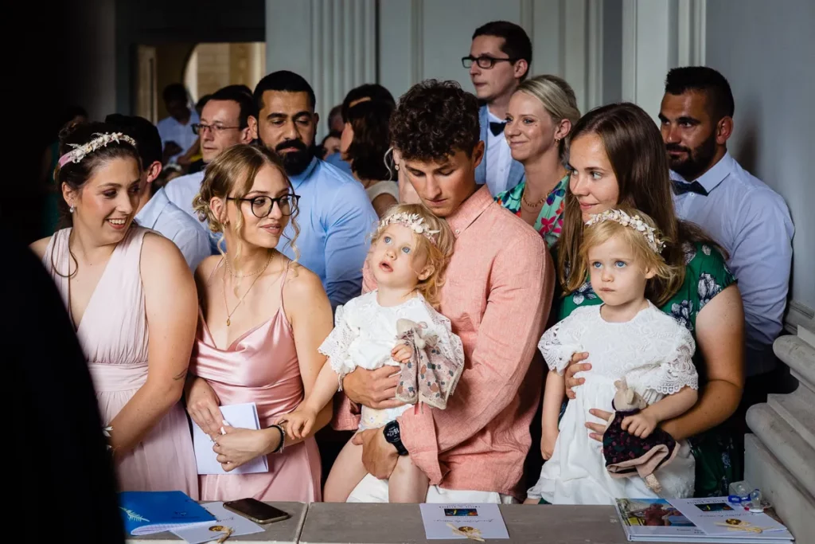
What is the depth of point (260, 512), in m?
2.391
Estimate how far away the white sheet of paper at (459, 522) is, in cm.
236.9
